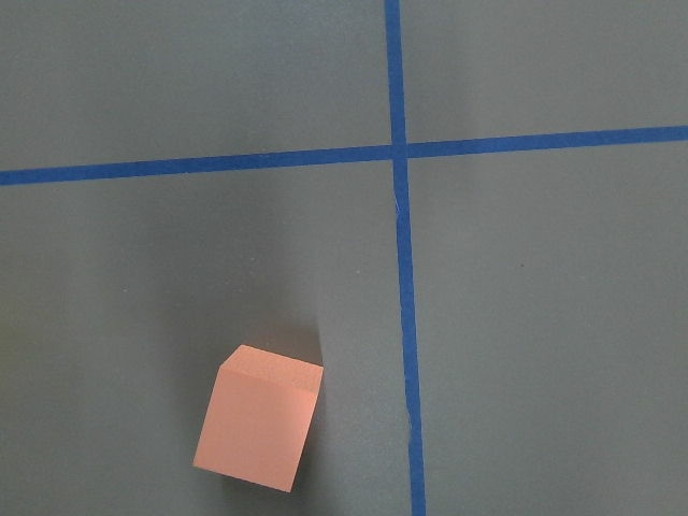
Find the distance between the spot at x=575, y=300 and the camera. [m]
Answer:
0.347 m
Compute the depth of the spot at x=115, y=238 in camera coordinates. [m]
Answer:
0.347 m
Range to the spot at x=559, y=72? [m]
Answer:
0.337 m
